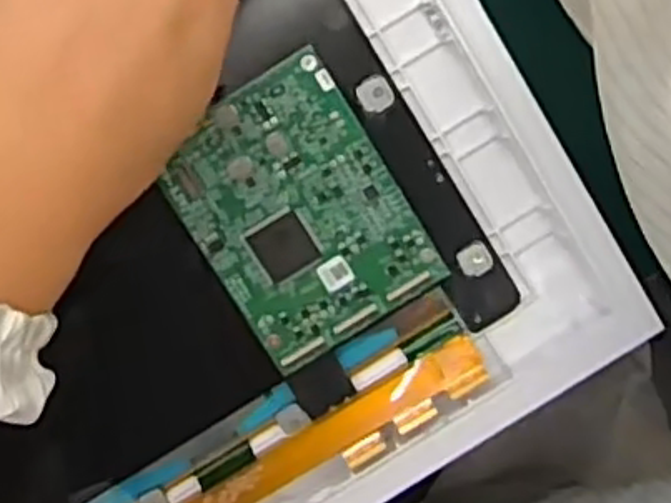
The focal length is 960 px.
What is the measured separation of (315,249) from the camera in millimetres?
337

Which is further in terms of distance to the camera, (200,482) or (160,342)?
(160,342)

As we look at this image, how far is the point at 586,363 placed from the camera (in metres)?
0.351

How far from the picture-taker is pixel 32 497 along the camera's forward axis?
18.73 inches

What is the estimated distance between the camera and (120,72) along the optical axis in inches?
9.62

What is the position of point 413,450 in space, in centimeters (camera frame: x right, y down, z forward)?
(2.8, 7.1, 34.9)

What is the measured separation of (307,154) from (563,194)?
90 mm

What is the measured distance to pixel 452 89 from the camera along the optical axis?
34.0 centimetres

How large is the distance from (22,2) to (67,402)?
294mm

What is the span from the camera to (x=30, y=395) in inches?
9.60

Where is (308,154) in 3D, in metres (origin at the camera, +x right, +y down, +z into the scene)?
(-0.009, -0.034, 0.331)

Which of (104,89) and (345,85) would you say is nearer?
(104,89)

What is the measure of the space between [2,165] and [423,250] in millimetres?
158

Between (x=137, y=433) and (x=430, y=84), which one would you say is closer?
(x=430, y=84)

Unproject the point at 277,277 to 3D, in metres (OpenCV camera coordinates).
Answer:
(-0.021, 0.009, 0.338)

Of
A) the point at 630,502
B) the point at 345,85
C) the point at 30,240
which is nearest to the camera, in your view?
the point at 30,240

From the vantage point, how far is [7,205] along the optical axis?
0.763ft

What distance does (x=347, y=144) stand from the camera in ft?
1.086

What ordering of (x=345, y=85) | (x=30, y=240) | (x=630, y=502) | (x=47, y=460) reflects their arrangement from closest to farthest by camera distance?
1. (x=30, y=240)
2. (x=345, y=85)
3. (x=630, y=502)
4. (x=47, y=460)

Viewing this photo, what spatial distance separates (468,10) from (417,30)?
0.022 meters

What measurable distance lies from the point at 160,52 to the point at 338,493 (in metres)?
0.180

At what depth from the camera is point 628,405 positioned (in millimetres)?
587

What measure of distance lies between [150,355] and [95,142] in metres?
0.281
